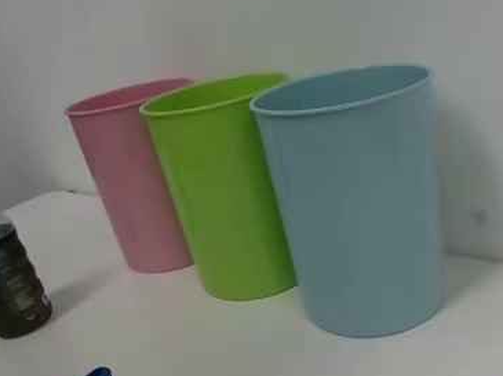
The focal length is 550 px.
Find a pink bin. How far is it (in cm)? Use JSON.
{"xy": [128, 178], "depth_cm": 65.2}
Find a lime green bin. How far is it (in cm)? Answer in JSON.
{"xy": [223, 188], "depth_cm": 55.0}
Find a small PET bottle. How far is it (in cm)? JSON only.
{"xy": [8, 278], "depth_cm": 60.5}
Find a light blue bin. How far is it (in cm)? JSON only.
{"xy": [361, 201], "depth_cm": 44.5}
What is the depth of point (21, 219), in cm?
101.3
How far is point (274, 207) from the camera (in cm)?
56.9
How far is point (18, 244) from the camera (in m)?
0.615
